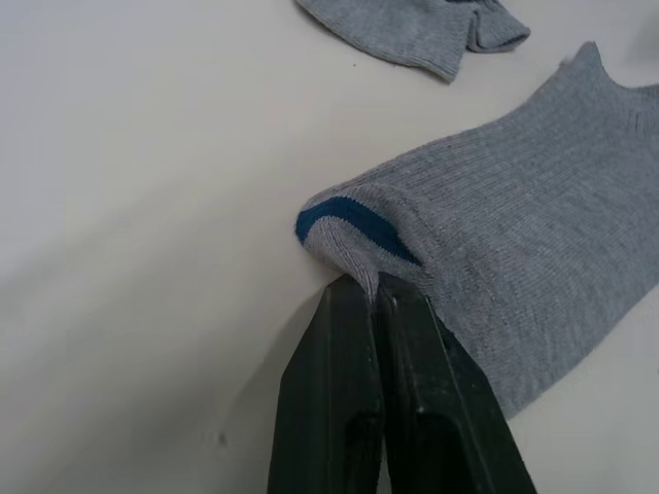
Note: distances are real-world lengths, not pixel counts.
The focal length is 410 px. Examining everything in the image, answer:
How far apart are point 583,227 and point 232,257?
0.099 meters

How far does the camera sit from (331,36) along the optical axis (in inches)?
6.02

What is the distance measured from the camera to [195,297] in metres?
0.094

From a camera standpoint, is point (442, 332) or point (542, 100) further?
point (542, 100)

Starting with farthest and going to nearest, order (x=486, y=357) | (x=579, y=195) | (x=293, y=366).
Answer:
(x=579, y=195) → (x=486, y=357) → (x=293, y=366)

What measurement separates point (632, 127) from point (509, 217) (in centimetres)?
8.6

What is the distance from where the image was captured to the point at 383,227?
10.0 cm

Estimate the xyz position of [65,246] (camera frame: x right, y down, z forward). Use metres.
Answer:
(-0.061, 0.000, 0.095)

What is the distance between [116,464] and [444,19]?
17.6 cm

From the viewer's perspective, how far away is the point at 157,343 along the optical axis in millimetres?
89

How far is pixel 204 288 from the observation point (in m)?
0.096

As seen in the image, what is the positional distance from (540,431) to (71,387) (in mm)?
102

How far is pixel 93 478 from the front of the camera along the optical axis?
2.97 inches

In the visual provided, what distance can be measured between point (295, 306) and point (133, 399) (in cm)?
3.9

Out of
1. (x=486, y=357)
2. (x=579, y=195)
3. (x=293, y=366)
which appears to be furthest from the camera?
(x=579, y=195)

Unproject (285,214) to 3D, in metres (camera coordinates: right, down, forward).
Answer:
(-0.011, -0.008, 0.108)

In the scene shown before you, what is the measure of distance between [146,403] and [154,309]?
20 mm

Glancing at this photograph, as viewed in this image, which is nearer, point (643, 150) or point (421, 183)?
point (421, 183)

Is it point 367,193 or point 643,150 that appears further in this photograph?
point 643,150

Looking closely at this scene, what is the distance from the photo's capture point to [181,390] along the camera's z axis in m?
0.085

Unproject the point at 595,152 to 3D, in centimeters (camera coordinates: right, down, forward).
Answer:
(9.2, -3.2, 14.0)

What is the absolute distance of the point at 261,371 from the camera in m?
0.089

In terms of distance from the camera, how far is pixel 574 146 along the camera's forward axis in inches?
5.46
